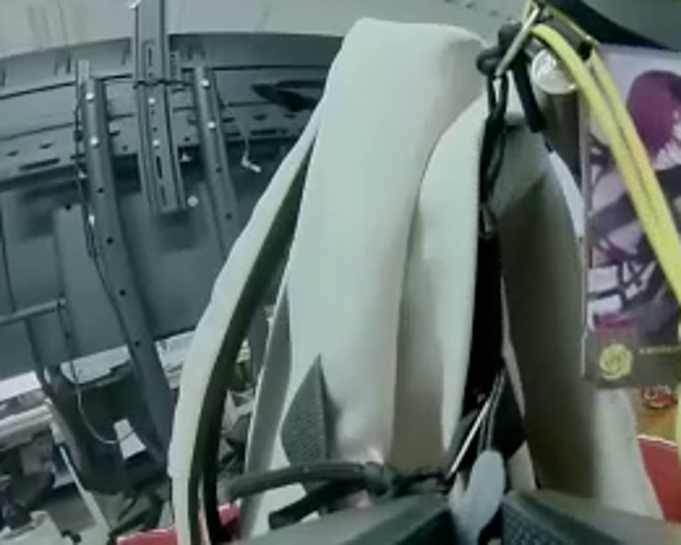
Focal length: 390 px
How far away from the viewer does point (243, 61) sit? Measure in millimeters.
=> The camera is 1064 millimeters from point (243, 61).
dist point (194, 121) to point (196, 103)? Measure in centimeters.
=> roughly 4.0 centimeters
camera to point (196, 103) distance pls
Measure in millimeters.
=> 873 millimeters.
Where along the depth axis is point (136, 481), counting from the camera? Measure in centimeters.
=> I'd say 193.5 centimeters.
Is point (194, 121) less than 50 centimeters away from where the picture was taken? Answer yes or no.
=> no
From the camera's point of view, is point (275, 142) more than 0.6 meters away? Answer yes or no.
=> yes
